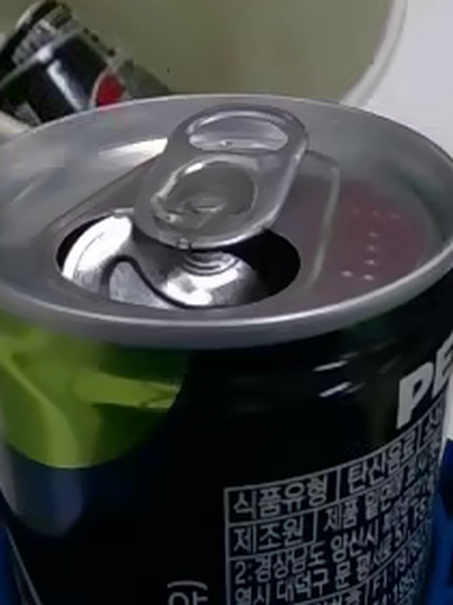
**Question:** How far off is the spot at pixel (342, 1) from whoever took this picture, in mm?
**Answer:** 342 millimeters

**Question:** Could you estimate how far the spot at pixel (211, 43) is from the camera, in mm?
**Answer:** 447 millimeters

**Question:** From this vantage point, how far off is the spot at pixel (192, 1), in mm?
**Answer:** 436 millimeters

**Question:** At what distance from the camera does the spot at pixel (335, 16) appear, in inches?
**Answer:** 13.6 inches

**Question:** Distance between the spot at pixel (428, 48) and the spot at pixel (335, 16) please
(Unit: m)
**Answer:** 0.270 meters

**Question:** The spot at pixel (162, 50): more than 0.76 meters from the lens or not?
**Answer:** no

